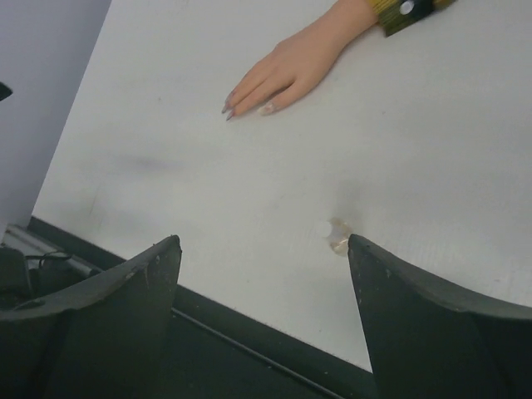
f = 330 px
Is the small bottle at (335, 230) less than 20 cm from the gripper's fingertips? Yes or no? yes
